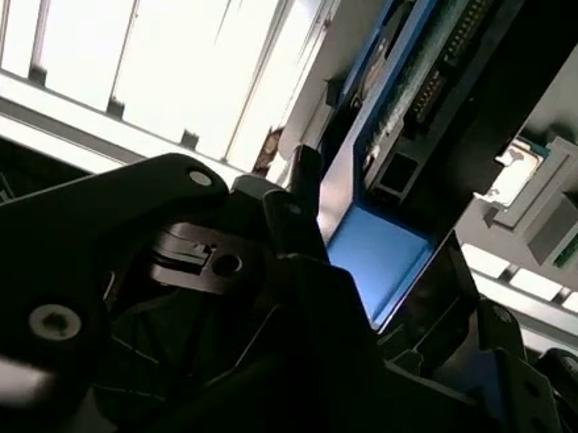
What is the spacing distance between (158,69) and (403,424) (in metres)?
0.235

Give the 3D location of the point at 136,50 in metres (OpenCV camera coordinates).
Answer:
(-0.073, -0.080, 0.262)

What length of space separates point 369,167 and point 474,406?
5.9cm

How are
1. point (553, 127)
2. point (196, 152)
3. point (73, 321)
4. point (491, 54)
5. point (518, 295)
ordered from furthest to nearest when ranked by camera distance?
point (518, 295)
point (196, 152)
point (553, 127)
point (491, 54)
point (73, 321)

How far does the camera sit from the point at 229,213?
0.112 m

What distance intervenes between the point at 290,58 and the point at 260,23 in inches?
0.83

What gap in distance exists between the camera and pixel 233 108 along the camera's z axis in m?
0.271

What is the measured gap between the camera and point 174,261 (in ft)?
0.341

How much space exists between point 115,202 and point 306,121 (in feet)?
0.598

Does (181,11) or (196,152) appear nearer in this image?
(181,11)

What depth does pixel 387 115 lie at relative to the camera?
130 millimetres

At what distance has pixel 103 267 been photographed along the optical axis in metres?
0.081

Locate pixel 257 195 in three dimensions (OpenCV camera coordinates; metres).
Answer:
(-0.007, -0.005, 0.120)

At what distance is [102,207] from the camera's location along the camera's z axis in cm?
9.0

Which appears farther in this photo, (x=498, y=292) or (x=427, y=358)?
(x=498, y=292)

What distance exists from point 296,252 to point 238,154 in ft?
0.614

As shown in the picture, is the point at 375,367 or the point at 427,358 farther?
the point at 427,358

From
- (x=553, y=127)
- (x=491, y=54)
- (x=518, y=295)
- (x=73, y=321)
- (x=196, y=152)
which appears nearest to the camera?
(x=73, y=321)

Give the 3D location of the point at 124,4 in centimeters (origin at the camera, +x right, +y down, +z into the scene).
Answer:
(-7.6, -9.8, 25.2)

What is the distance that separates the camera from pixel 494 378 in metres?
0.090

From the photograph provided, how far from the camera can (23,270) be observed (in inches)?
2.82

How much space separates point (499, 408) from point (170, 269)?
0.065 meters

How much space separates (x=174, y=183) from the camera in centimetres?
10.4
